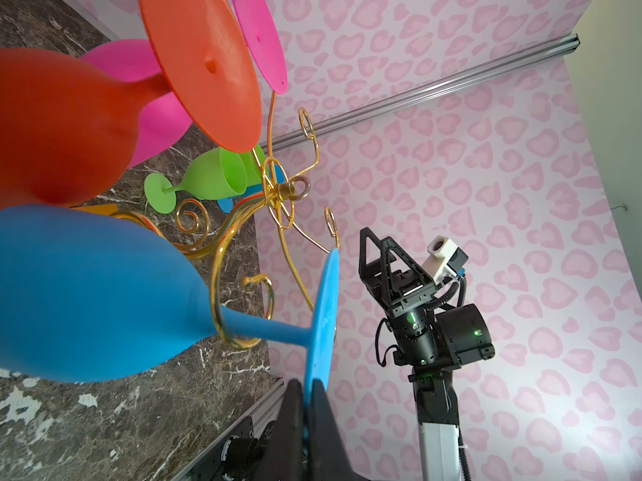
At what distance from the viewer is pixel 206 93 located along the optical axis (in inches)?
4.21

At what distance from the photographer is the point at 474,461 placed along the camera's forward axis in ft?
2.365

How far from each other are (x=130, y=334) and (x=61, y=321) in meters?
0.025

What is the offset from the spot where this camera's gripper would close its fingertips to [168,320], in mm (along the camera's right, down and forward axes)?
(-60, -18, 21)

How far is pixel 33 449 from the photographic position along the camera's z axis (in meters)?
0.267

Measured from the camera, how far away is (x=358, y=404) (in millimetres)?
807

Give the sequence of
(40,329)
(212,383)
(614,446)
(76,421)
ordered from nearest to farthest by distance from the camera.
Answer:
(40,329) < (76,421) < (212,383) < (614,446)

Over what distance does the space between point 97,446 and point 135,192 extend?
0.351 meters

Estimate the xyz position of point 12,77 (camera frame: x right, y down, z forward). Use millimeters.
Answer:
(-137, -68, 109)

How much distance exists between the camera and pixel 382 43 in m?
0.651

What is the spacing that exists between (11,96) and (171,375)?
46.5 cm

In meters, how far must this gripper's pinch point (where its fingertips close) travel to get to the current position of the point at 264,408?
0.741

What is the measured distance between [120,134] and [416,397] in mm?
460

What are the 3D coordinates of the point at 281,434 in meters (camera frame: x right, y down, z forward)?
(-0.010, 0.046, 0.068)

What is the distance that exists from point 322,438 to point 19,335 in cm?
12.4

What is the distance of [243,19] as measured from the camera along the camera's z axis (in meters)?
0.160

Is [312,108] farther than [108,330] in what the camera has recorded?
Yes

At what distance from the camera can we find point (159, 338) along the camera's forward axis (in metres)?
0.114

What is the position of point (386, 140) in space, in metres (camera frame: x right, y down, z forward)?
(0.202, -0.294, 0.864)

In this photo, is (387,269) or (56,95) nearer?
(56,95)

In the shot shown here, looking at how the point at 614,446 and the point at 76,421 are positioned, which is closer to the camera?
the point at 76,421

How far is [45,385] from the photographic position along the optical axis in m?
0.287

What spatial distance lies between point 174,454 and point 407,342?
1.382 feet

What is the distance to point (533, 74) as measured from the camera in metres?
0.777

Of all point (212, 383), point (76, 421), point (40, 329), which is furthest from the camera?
point (212, 383)

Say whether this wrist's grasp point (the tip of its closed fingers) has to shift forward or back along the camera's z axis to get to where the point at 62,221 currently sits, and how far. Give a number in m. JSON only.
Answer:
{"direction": "forward", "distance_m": 0.025}

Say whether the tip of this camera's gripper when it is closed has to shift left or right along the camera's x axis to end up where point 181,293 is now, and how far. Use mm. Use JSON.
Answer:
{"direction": "left", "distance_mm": 57}
